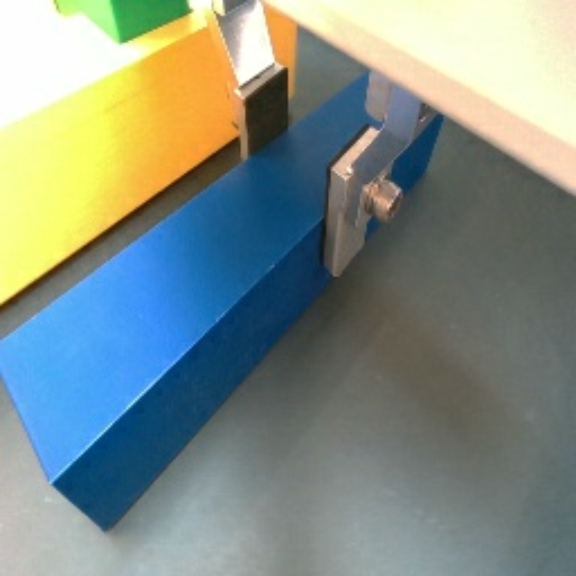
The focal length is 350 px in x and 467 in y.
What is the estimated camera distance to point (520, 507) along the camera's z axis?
11.6 centimetres

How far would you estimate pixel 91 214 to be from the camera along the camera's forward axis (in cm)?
15.5

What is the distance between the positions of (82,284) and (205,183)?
0.096m

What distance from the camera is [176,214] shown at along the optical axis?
0.389 feet

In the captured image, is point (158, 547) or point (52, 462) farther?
point (158, 547)

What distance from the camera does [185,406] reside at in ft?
0.345

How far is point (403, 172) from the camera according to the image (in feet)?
0.546

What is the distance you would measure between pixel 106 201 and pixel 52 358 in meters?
0.082

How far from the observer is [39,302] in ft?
0.483

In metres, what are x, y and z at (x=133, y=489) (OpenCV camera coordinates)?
(-0.045, 0.046, 0.106)

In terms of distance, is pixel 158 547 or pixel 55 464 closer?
pixel 55 464

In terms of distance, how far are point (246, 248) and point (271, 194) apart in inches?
0.85

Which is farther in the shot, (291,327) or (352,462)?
(291,327)

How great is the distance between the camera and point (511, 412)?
5.22 inches

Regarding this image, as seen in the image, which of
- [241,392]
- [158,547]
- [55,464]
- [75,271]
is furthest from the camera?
[75,271]

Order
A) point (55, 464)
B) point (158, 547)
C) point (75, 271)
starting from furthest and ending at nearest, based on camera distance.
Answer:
1. point (75, 271)
2. point (158, 547)
3. point (55, 464)

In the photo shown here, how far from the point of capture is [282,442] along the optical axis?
0.124 metres

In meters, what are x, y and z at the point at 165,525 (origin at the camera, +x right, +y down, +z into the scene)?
(-0.037, 0.056, 0.110)

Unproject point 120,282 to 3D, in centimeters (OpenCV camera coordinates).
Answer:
(-4.8, -0.1, 10.3)

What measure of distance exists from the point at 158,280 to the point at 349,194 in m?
0.061

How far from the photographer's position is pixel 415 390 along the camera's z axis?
13.5 centimetres

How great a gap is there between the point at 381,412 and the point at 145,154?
0.133 metres

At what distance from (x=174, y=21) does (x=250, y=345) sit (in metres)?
0.118
